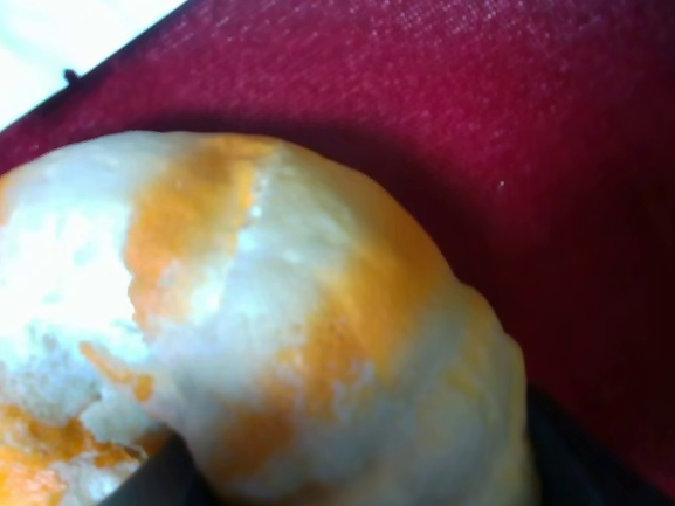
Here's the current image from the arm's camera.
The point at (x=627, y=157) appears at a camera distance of 0.12 metres.
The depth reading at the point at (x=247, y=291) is 0.08 metres.
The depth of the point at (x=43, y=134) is 0.12 metres.
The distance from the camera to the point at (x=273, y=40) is 0.11 metres.
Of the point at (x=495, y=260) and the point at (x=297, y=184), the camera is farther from the point at (x=495, y=260).
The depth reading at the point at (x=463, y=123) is 0.11 metres.
